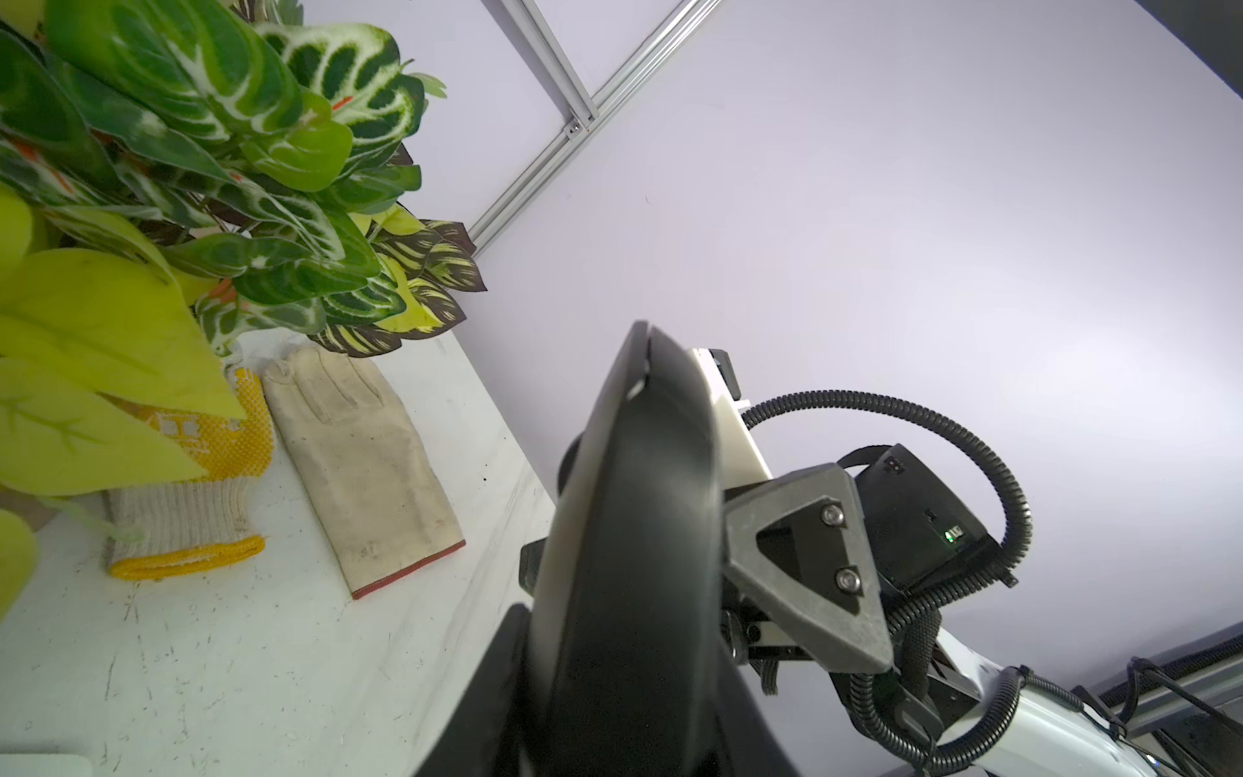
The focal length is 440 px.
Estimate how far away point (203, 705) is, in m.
0.25
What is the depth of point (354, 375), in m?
0.47
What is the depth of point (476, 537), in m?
0.51
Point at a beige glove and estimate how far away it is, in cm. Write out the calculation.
Position in the image: (343, 422)
Edge pixels: (304, 484), (416, 434)
Size in the image = sqrt((416 - 304)^2 + (484 - 434)^2) = 123 px
Real size: about 11.9 cm
Depth = focal length * real size / size in the image = 440 * 11.9 / 123 = 42.6 cm
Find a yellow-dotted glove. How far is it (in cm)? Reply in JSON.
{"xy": [188, 519], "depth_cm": 28.6}
